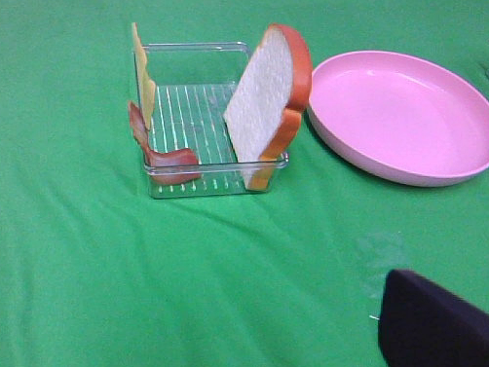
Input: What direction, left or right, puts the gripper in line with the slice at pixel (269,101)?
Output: Right.
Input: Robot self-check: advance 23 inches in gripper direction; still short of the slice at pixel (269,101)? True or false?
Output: False.
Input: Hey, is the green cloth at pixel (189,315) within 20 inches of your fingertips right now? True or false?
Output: True.
